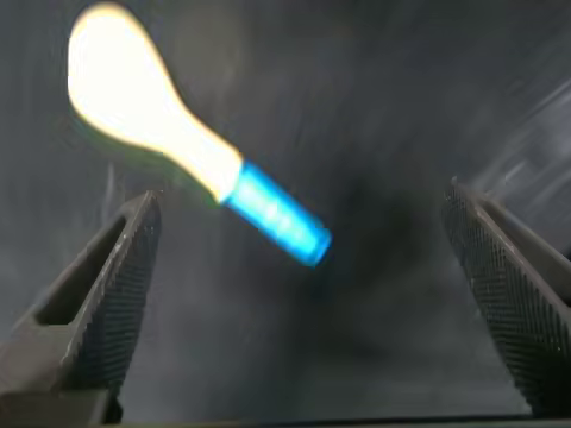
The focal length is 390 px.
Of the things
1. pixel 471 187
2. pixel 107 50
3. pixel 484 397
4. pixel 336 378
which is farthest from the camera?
pixel 484 397

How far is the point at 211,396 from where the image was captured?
28.4 cm

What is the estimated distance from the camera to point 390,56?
0.197m

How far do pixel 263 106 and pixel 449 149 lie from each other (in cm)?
10.7

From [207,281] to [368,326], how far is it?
11.5cm

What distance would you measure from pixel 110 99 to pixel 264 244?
11.8 centimetres

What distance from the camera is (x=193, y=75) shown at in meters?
0.195

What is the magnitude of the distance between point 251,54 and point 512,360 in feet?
0.552

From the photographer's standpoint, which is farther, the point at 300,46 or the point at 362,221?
the point at 362,221

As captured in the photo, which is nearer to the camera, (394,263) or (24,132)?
(24,132)

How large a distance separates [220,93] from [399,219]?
12.8 cm

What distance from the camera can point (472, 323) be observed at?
10.79 inches

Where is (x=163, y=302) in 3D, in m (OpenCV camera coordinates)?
(-0.079, 0.057, 0.246)

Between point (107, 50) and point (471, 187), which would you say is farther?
point (471, 187)

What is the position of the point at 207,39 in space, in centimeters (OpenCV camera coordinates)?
(-3.9, -8.6, 18.8)

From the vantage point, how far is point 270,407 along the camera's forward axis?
0.294 metres

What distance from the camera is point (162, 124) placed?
0.670 feet

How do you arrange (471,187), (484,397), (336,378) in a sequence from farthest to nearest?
(484,397), (336,378), (471,187)

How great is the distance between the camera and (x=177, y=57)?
0.191 m

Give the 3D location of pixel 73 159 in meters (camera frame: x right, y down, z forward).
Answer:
(-0.119, -0.030, 0.209)

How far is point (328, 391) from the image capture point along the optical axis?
292 mm

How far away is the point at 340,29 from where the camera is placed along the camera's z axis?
0.623ft

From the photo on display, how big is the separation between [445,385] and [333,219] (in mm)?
172
